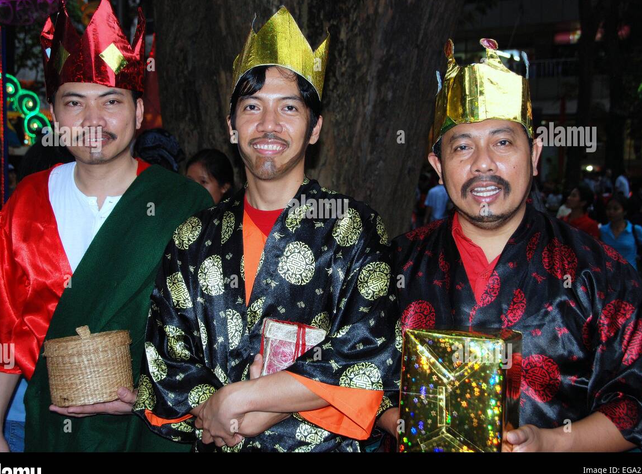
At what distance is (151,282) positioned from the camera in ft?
7.91

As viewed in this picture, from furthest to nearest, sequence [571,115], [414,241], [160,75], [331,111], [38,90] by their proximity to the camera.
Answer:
[571,115] → [38,90] → [160,75] → [331,111] → [414,241]

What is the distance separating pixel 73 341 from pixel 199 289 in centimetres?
42

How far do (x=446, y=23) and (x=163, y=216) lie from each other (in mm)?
2055

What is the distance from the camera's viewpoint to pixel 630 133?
24962mm

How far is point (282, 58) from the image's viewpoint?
228cm

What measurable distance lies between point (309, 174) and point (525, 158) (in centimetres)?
154

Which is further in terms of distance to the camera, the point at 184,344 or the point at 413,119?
the point at 413,119

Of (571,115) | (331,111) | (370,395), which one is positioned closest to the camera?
(370,395)

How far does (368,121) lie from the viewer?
3551mm

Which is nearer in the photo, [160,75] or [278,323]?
[278,323]

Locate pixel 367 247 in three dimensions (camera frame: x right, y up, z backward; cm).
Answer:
(15, -3, -215)

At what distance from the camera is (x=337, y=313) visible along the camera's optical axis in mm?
2079

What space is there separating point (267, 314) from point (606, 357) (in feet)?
3.48

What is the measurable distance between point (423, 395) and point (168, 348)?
860 mm

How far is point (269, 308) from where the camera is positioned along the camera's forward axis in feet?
6.99

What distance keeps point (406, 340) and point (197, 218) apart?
3.00 ft

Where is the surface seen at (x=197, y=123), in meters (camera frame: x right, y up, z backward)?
(-0.74, 0.68, -4.02)

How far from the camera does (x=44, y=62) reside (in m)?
2.70

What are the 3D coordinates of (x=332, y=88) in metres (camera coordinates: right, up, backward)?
(0.06, 0.78, -3.50)

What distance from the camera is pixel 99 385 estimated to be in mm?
2184

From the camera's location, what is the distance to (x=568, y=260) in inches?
86.3

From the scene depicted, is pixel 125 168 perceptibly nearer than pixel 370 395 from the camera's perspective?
No
